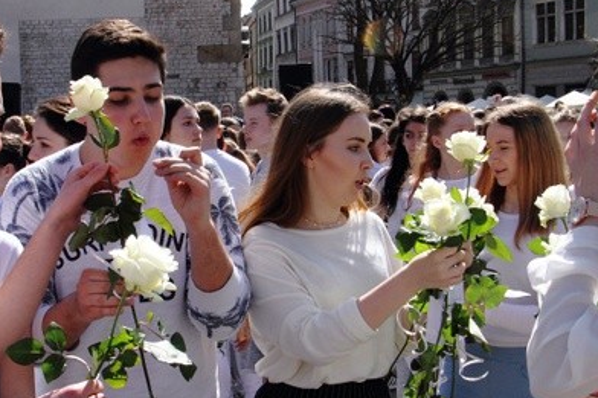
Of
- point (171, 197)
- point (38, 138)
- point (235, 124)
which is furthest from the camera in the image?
point (235, 124)

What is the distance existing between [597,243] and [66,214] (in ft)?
4.13

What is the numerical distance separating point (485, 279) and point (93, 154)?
1252mm

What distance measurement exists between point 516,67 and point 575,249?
4984 cm

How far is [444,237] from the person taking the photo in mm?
2642

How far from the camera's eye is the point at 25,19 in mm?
24018

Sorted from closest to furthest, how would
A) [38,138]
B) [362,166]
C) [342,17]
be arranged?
[362,166], [38,138], [342,17]

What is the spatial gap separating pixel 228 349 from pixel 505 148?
11.7 ft

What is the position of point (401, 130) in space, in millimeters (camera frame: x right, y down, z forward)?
(823, -549, 7433)

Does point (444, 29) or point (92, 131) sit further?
point (444, 29)

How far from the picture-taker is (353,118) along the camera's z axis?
10.6 feet

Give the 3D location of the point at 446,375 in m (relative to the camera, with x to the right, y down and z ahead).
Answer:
(0.60, 0.72, 3.75)

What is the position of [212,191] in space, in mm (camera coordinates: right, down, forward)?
(-270, -24, 2862)

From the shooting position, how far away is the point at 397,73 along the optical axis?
1513 inches

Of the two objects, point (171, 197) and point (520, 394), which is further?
point (520, 394)

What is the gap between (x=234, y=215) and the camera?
2.92m

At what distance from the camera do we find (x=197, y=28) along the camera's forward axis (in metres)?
24.7

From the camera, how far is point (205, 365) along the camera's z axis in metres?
2.81

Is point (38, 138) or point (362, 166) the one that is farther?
point (38, 138)

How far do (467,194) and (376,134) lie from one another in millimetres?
6092

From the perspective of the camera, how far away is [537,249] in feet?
8.23

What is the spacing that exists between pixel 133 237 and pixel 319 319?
39.9 inches

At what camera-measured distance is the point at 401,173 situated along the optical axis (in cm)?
710
